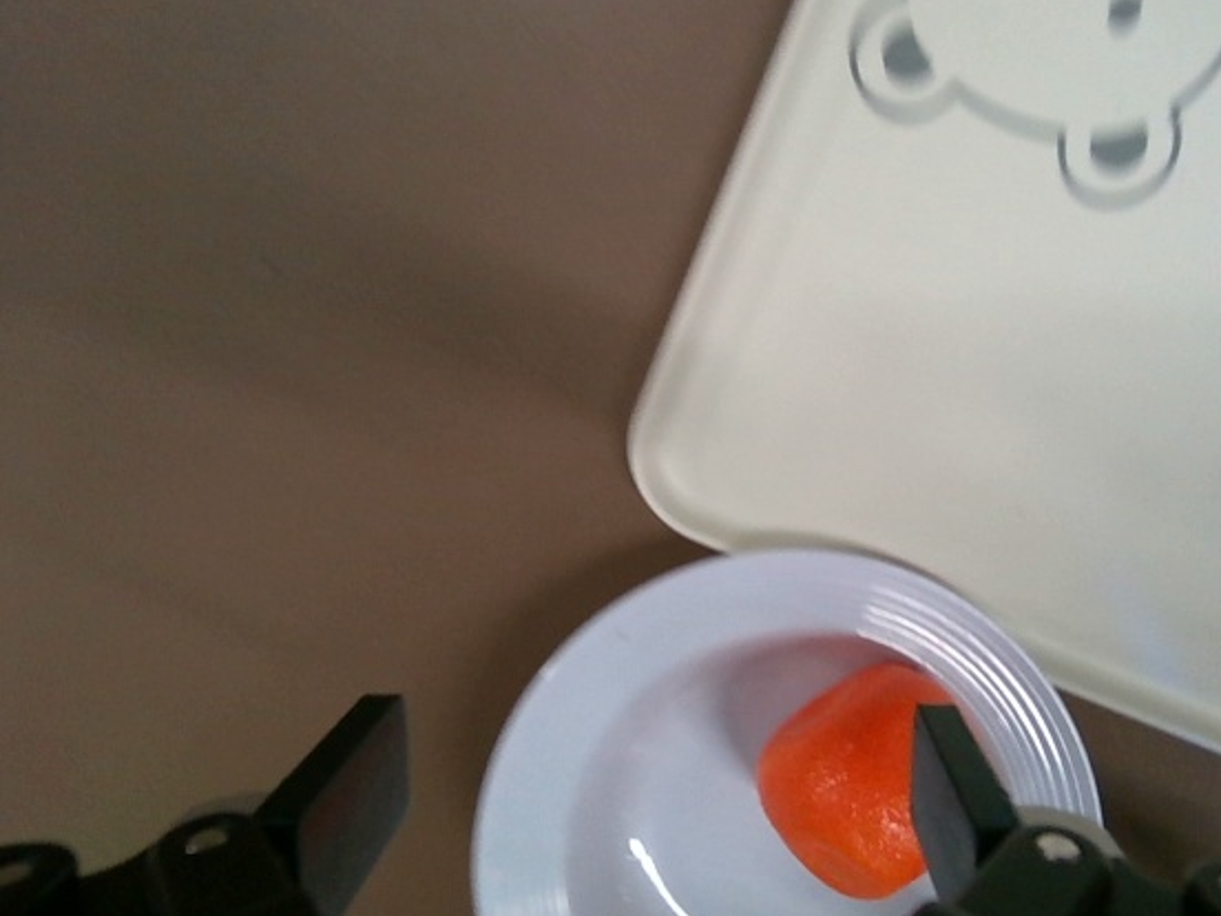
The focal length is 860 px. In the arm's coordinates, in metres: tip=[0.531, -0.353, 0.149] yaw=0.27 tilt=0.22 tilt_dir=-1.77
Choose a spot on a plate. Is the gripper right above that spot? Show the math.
Plate: at (622, 835)
Where the gripper would land: (726, 485)
Error right in the picture ≈ -0.042 m
Error up in the picture ≈ -0.140 m
Picture right, in the arm's axes = (cos(yaw), sin(yaw)) = (cos(0.27), sin(0.27)) = (0.964, 0.267)
Picture up, in the arm's axes = (-sin(yaw), cos(yaw)) = (-0.267, 0.964)
Move = error right × picture right + error up × picture up = -0.042 × (0.964, 0.267) + (-0.140) × (-0.267, 0.964) = (-0.003, -0.146) m
Goal = tip + move = (0.531, -0.353) + (-0.003, -0.146) = (0.528, -0.499) m
Distance to move = √((-0.003)² + (-0.146)²) = 0.146 m
Lined up (within 0.02 m)? 0.146 ≥ 0.02, so no
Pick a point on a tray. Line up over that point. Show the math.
Tray: at (1045, 321)
Where the gripper would land: (726, 485)
Error right in the picture ≈ 0.103 m
Error up in the picture ≈ 0.059 m
Picture right, in the arm's axes = (cos(yaw), sin(yaw)) = (cos(0.27), sin(0.27)) = (0.964, 0.267)
Picture up, in the arm's axes = (-sin(yaw), cos(yaw)) = (-0.267, 0.964)
Move = error right × picture right + error up × picture up = 0.103 × (0.964, 0.267) + 0.059 × (-0.267, 0.964) = (0.084, 0.084) m
Goal = tip + move = (0.531, -0.353) + (0.084, 0.084) = (0.615, -0.269) m
Distance to move = √(0.084² + 0.084²) = 0.119 m
Lined up before the move (within 0.02 m)? 0.119 ≥ 0.02, so no
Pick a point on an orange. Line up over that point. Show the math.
Orange: at (832, 771)
Where the gripper would land: (726, 485)
Error right in the picture ≈ 0.037 m
Error up in the picture ≈ -0.086 m
Picture right, in the arm's axes = (cos(yaw), sin(yaw)) = (cos(0.27), sin(0.27)) = (0.964, 0.267)
Picture up, in the arm's axes = (-sin(yaw), cos(yaw)) = (-0.267, 0.964)
Move = error right × picture right + error up × picture up = 0.037 × (0.964, 0.267) + (-0.086) × (-0.267, 0.964) = (0.059, -0.073) m
Goal = tip + move = (0.531, -0.353) + (0.059, -0.073) = (0.590, -0.426) m
Distance to move = √(0.059² + (-0.073)²) = 0.094 m
Lined up before the move (within 0.02 m)? 0.094 ≥ 0.02, so no
